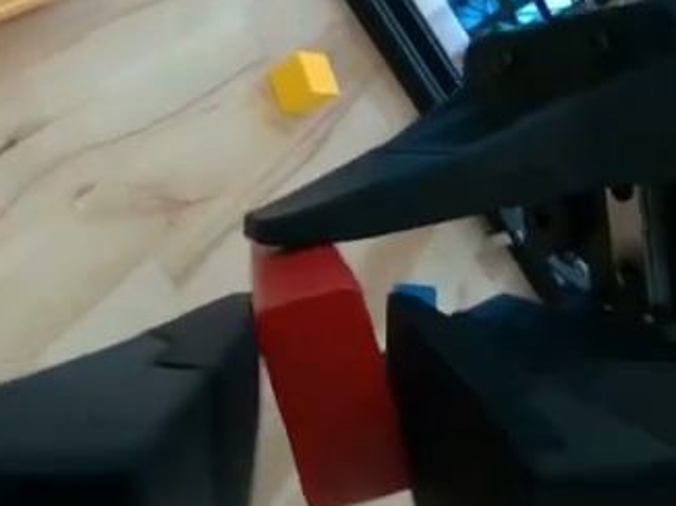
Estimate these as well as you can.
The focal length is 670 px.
What does the red block seen at (x=316, y=326) measure lengthwise? Give it in cm. Answer in JSON.
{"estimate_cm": 3.8}
